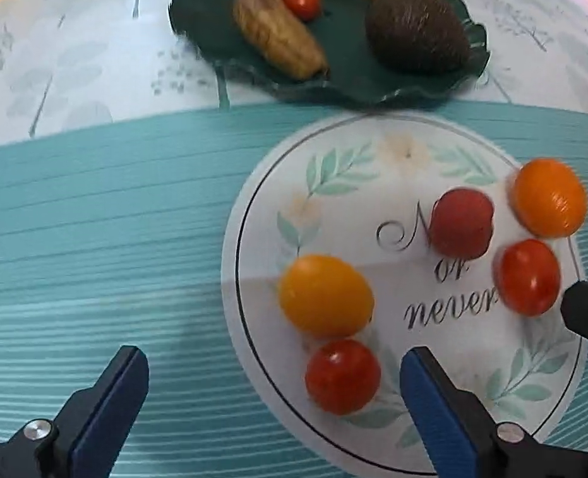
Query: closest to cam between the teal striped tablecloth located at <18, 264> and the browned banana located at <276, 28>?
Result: The teal striped tablecloth is in front.
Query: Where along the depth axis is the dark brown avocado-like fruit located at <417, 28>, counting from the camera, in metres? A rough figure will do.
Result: I'd say 0.20m.
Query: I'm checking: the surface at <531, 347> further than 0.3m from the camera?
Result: No.
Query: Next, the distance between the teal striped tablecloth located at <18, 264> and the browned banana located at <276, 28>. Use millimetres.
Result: Estimated: 194mm.
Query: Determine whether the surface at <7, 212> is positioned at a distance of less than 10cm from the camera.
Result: No.
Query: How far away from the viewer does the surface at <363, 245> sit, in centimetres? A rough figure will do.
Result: 18cm from the camera.
